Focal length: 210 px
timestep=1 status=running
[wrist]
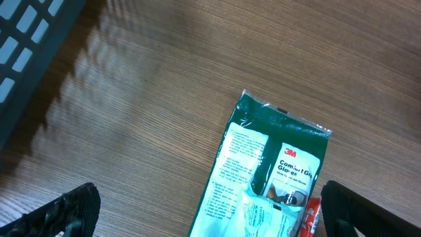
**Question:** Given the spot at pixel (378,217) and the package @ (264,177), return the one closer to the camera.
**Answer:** the spot at pixel (378,217)

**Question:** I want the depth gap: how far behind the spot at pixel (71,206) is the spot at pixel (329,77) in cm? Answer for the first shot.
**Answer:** about 23.8 cm

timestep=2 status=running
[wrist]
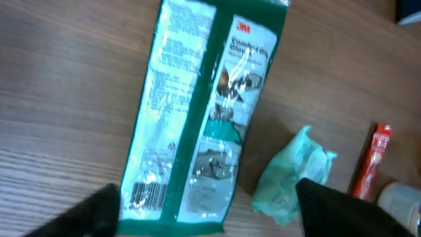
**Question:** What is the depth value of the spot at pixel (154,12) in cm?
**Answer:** about 21.3 cm

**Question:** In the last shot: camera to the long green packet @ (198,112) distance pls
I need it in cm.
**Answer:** about 23.3 cm

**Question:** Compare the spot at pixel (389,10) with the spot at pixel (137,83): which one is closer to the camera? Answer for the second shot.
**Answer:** the spot at pixel (137,83)

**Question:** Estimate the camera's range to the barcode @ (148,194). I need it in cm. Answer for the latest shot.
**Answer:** about 22.7 cm

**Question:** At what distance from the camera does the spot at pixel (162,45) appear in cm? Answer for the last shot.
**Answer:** about 20.7 cm

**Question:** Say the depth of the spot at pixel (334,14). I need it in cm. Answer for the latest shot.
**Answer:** about 26.8 cm

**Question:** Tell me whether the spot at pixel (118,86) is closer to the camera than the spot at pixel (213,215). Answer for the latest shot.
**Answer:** yes

